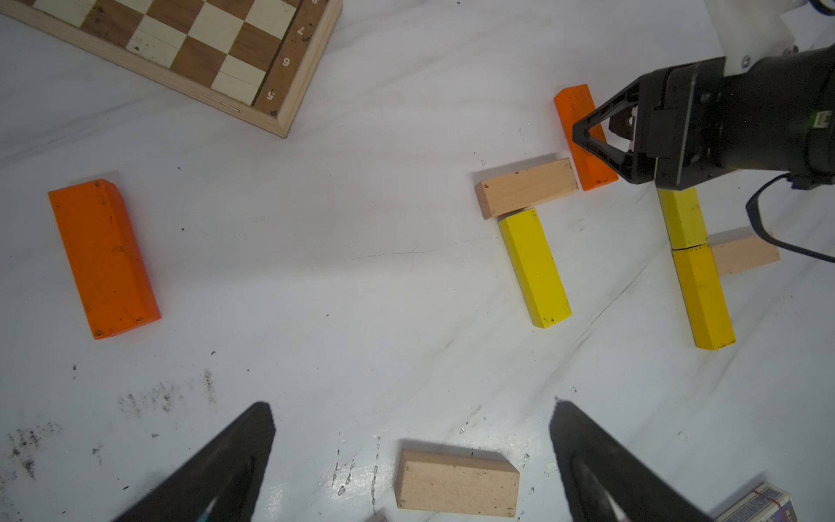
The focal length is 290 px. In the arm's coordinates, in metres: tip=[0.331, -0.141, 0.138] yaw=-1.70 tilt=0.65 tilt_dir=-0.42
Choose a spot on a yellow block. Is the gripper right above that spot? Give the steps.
Yellow block: pixel (523, 234)
Spot straight below the gripper: (377, 352)
Gap right in the picture ≈ 0.116 m
Gap up in the picture ≈ 0.086 m
Picture right, in the arm's axes = (cos(yaw), sin(yaw)) = (cos(-1.70), sin(-1.70)) = (-0.129, -0.992)
Picture up, in the arm's axes = (-sin(yaw), cos(yaw)) = (0.992, -0.129)
Move = gap right × picture right + gap up × picture up = 0.116 × (-0.129, -0.992) + 0.086 × (0.992, -0.129) = (0.070, -0.126) m
Goal = tip + move = (0.331, -0.141) + (0.070, -0.126) = (0.401, -0.267) m
Length of the move = √(0.070² + (-0.126)²) = 0.144 m
Lined up (within 0.02 m)? 0.144 ≥ 0.02, so no
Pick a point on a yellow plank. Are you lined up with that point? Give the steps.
Yellow plank: pixel (679, 202)
Spot straight below the gripper: (377, 352)
Gap right in the picture ≈ 0.284 m
Gap up in the picture ≈ 0.123 m
Picture right, in the arm's axes = (cos(yaw), sin(yaw)) = (cos(-1.70), sin(-1.70)) = (-0.129, -0.992)
Picture up, in the arm's axes = (-sin(yaw), cos(yaw)) = (0.992, -0.129)
Move = gap right × picture right + gap up × picture up = 0.284 × (-0.129, -0.992) + 0.123 × (0.992, -0.129) = (0.085, -0.298) m
Goal = tip + move = (0.331, -0.141) + (0.085, -0.298) = (0.416, -0.439) m
Length of the move = √(0.085² + (-0.298)²) = 0.310 m
Lined up (within 0.02 m)? 0.310 ≥ 0.02, so no
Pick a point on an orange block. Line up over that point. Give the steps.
Orange block: pixel (88, 205)
Spot straight below the gripper: (377, 352)
Gap right in the picture ≈ -0.179 m
Gap up in the picture ≈ 0.090 m
Picture right, in the arm's axes = (cos(yaw), sin(yaw)) = (cos(-1.70), sin(-1.70)) = (-0.129, -0.992)
Picture up, in the arm's axes = (-sin(yaw), cos(yaw)) = (0.992, -0.129)
Move = gap right × picture right + gap up × picture up = -0.179 × (-0.129, -0.992) + 0.090 × (0.992, -0.129) = (0.112, 0.166) m
Goal = tip + move = (0.331, -0.141) + (0.112, 0.166) = (0.443, 0.025) m
Length of the move = √(0.112² + 0.166²) = 0.200 m
Lined up before moving (within 0.02 m)? 0.200 ≥ 0.02, so no
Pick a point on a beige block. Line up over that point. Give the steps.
Beige block: pixel (442, 483)
Spot straight below the gripper: (377, 352)
Gap right in the picture ≈ 0.045 m
Gap up in the picture ≈ -0.082 m
Picture right, in the arm's axes = (cos(yaw), sin(yaw)) = (cos(-1.70), sin(-1.70)) = (-0.129, -0.992)
Picture up, in the arm's axes = (-sin(yaw), cos(yaw)) = (0.992, -0.129)
Move = gap right × picture right + gap up × picture up = 0.045 × (-0.129, -0.992) + (-0.082) × (0.992, -0.129) = (-0.087, -0.034) m
Goal = tip + move = (0.331, -0.141) + (-0.087, -0.034) = (0.244, -0.175) m
Length of the move = √((-0.087)² + (-0.034)²) = 0.093 m
Lined up before moving (within 0.02 m)? 0.093 ≥ 0.02, so no
